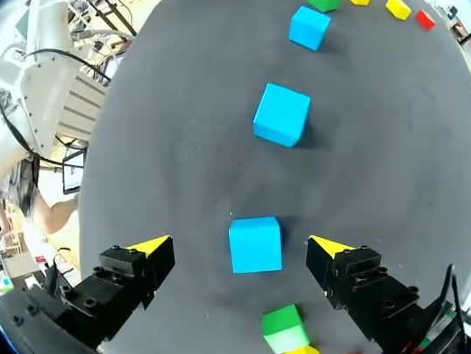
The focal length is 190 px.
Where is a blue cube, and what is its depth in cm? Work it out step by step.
Position in the image: (255, 242)
Edge pixels: (229, 247), (281, 243)
Apparent size = sqrt((281 - 229)**2 + (247 - 243)**2) = 52 px
Actual size ~ 3.0 cm
Distance = focal length * actual size / apparent size = 190 * 3.0 / 52 = 11.0 cm
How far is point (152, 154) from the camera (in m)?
0.143
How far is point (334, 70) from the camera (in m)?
0.137
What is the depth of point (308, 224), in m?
0.130
